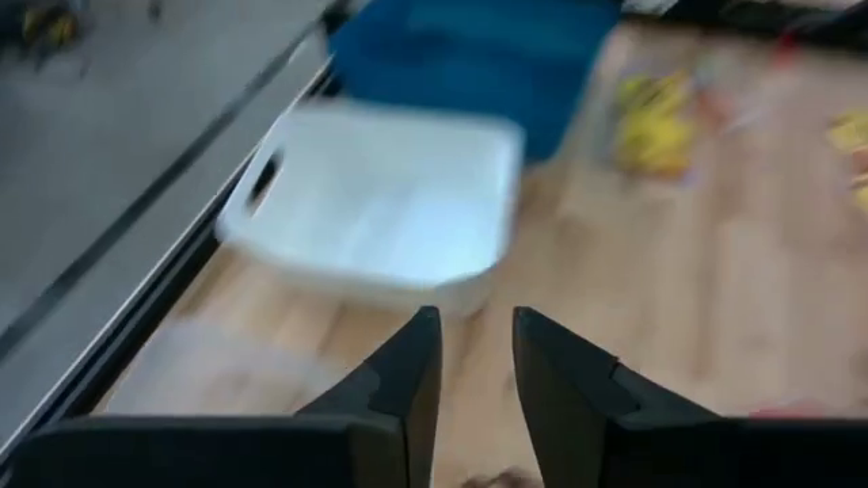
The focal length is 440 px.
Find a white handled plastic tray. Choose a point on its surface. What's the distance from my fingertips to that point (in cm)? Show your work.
Where the fingertips would meet: pixel (478, 324), depth ≈ 11.0 cm
White handled plastic tray: pixel (381, 217), depth ≈ 39.3 cm
Forward = object depth − fingertip depth = 39.3 − 11.0 = 28.3 cm
Right of the fingertips ≈ -6.0 cm
Down from the fingertips ≈ -4.6 cm
Distance = √(forward² + right² + down²) = √(28.3² + (-6.0)² + (-4.6)²) = 29.3 cm
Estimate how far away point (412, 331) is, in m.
0.089
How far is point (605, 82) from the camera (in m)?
0.487
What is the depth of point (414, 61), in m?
0.526
